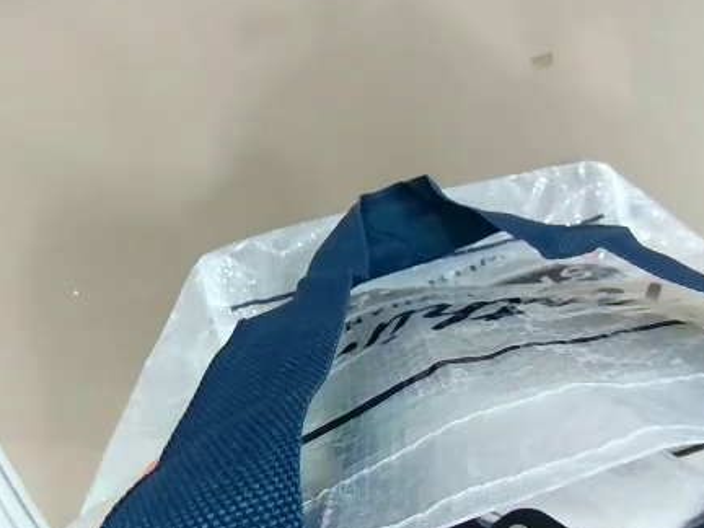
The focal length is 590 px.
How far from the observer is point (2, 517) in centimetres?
51.7

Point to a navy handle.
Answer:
[255,465]

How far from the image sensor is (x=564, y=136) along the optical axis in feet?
1.05

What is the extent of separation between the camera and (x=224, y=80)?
0.30 meters

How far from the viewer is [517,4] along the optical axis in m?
0.30

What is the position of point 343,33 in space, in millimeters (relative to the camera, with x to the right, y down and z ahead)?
(-4, -123, 296)

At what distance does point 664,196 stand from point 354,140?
198 millimetres

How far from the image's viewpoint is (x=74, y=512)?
0.36m

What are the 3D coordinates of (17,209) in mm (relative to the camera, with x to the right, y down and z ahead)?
(-195, -34, 304)

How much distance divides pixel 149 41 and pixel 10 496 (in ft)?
1.62

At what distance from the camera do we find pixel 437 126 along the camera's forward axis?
314 millimetres

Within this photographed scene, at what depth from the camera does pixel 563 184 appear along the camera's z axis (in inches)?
12.71

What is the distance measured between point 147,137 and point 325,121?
3.83 inches

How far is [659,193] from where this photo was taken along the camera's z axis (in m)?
0.33

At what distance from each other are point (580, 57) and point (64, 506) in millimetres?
452
